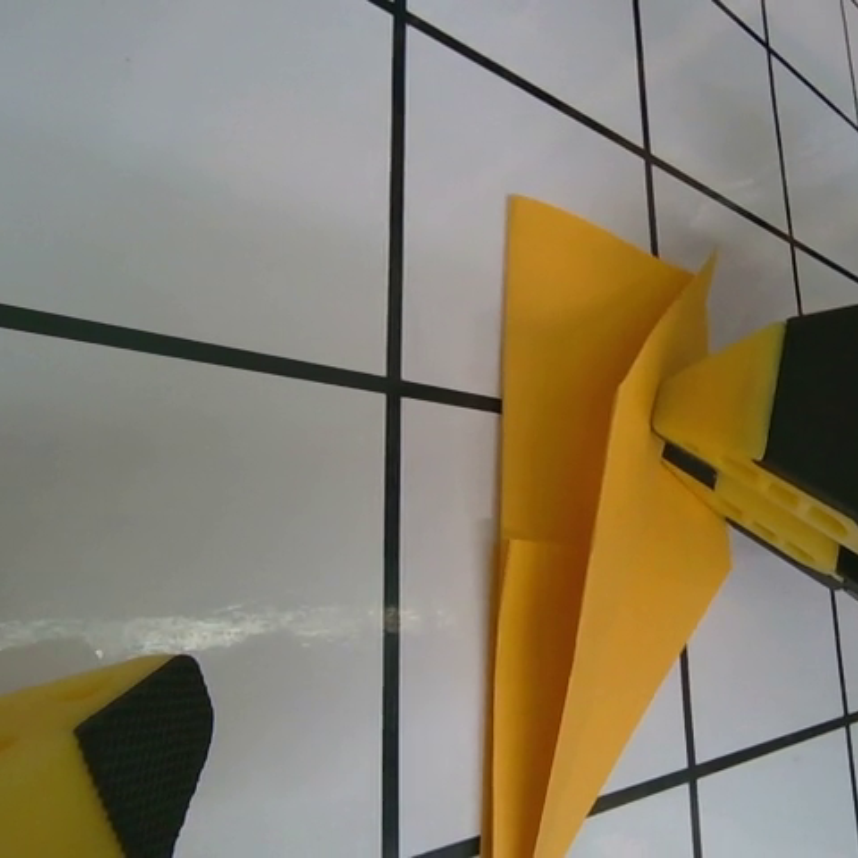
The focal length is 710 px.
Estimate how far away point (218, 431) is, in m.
0.132
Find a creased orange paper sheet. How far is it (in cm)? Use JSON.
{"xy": [614, 555], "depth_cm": 18.8}
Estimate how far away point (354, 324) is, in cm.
15.6
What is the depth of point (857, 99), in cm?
40.7
